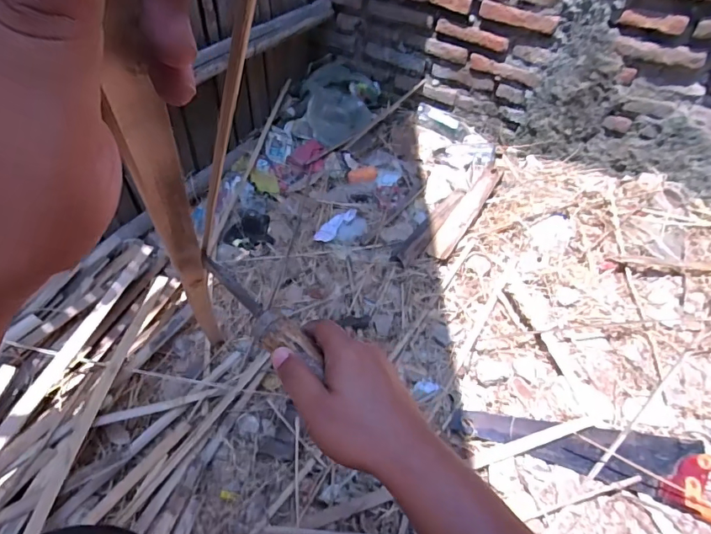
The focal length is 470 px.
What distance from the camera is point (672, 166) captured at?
130.0 centimetres

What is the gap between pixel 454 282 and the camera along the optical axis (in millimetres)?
1071

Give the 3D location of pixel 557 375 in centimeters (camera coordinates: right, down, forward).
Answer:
(39.3, 21.0, 91.8)

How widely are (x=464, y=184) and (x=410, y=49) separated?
1.589ft

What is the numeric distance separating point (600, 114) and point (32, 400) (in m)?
1.44

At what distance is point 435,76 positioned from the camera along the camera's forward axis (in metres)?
1.44

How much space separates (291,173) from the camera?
1300mm

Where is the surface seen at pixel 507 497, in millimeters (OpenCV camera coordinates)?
(254, 384, 789)

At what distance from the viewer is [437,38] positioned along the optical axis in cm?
137.6

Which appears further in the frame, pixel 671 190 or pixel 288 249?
pixel 671 190

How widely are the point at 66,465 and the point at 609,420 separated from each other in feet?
2.97

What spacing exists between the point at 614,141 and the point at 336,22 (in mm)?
907

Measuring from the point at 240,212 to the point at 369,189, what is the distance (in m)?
0.35

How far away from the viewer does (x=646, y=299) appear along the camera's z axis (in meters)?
1.05

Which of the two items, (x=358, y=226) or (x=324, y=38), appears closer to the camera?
(x=358, y=226)

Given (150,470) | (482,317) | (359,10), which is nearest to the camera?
(150,470)

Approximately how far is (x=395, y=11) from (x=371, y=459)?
1.40 metres

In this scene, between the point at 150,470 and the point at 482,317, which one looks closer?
the point at 150,470

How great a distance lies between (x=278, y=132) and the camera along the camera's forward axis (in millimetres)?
1376

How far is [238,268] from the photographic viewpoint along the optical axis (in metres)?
1.07

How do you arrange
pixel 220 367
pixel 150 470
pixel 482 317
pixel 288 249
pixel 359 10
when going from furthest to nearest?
1. pixel 359 10
2. pixel 288 249
3. pixel 482 317
4. pixel 220 367
5. pixel 150 470

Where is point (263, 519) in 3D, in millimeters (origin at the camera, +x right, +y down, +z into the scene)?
(-145, 397, 744)

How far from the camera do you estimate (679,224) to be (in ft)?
4.03
